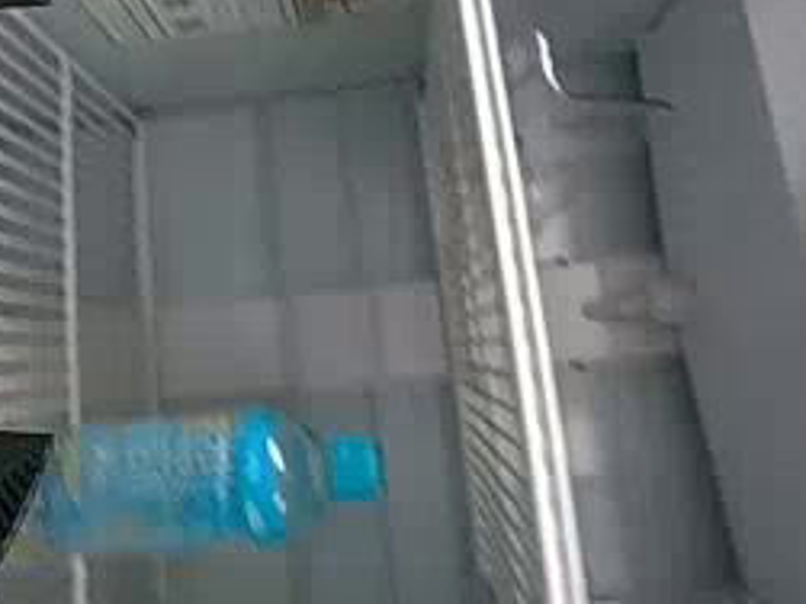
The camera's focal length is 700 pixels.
Prompt: How wide is the cap from the gripper's point of view, in cm?
Response: 2.6 centimeters

Prompt: What depth does the camera see the cap at, in cm?
Response: Looks like 34.0 centimeters.

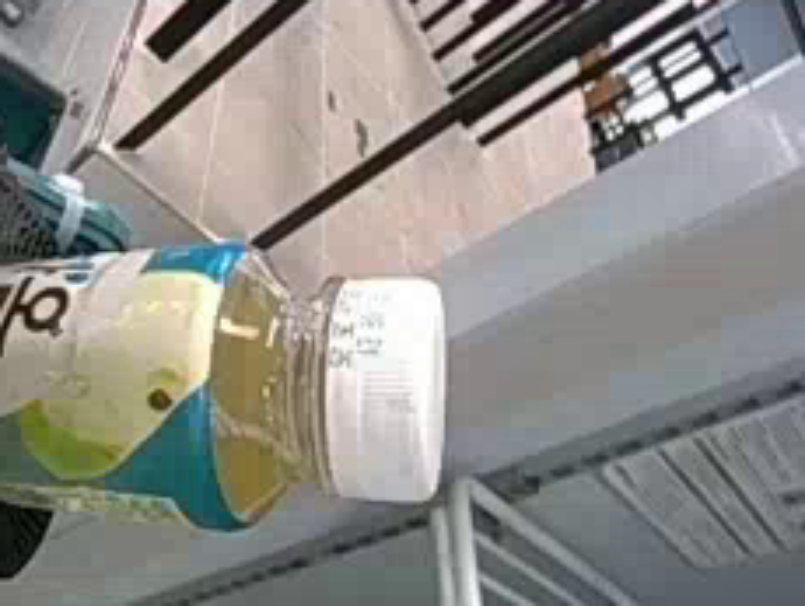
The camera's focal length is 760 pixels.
Prompt: What depth does the camera see the cap at (386,327) at, in cm?
Response: Looks like 13.1 centimeters.

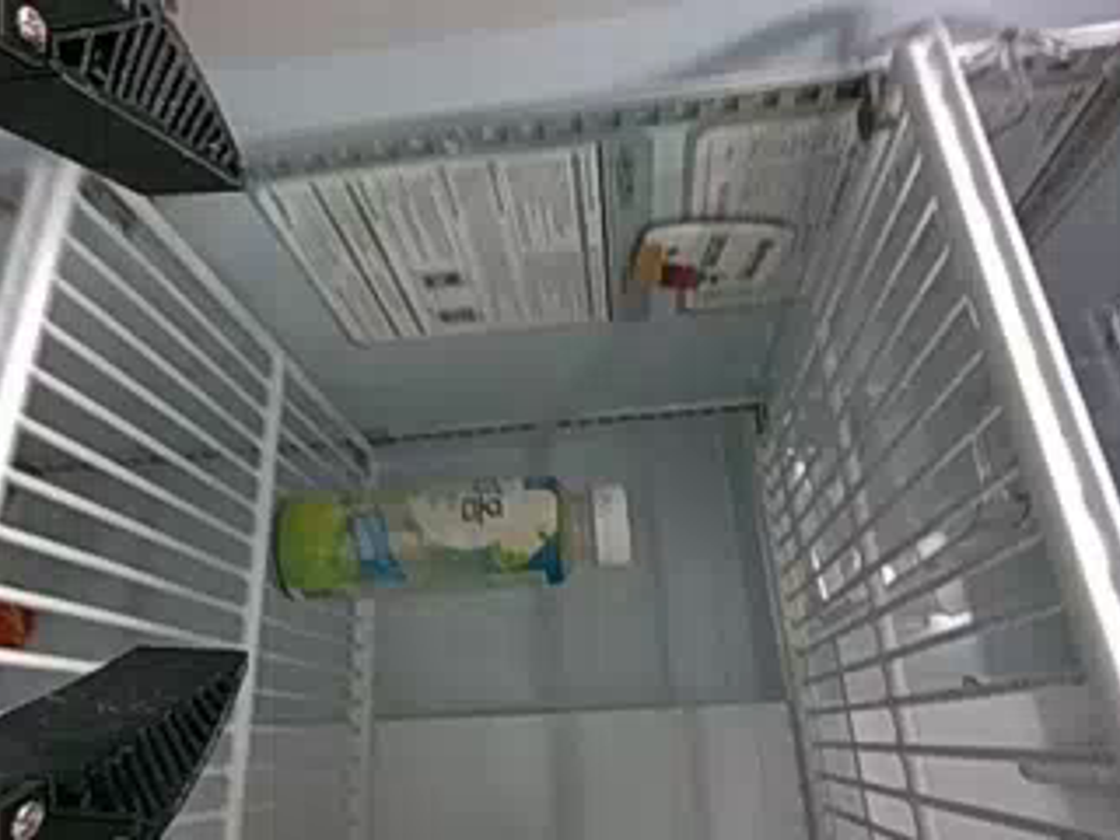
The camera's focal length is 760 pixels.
Prompt: What depth does the camera see the bottle at, in cm?
Response: Looks like 36.5 centimeters.

